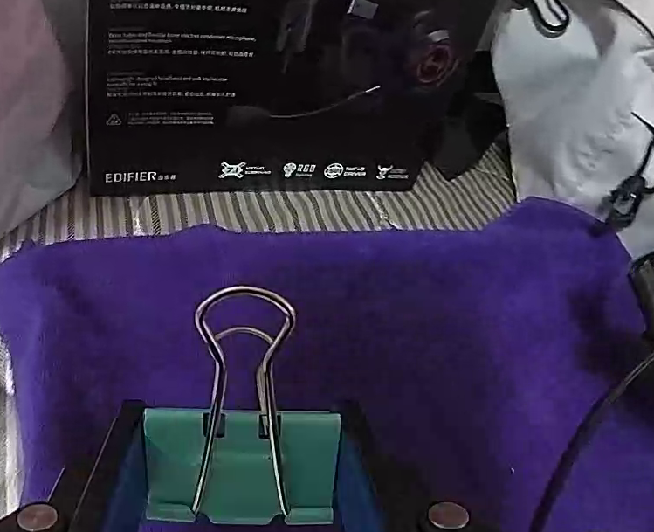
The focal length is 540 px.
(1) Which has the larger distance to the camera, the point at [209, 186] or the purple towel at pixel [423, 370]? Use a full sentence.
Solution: In terms of distance to the camera, between the point at [209, 186] and the purple towel at pixel [423, 370] the larger belongs to the point at [209, 186].
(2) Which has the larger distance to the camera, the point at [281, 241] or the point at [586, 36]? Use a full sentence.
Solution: In terms of distance to the camera, between the point at [281, 241] and the point at [586, 36] the larger belongs to the point at [586, 36].
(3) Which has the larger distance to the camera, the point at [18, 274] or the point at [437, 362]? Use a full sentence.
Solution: In terms of distance to the camera, between the point at [18, 274] and the point at [437, 362] the larger belongs to the point at [437, 362].
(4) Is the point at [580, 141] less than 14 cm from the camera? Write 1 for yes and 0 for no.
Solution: 0
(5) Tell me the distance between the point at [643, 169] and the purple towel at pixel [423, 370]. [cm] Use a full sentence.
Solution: The actual distance between the point at [643, 169] and the purple towel at pixel [423, 370] is close to 18.4 cm.
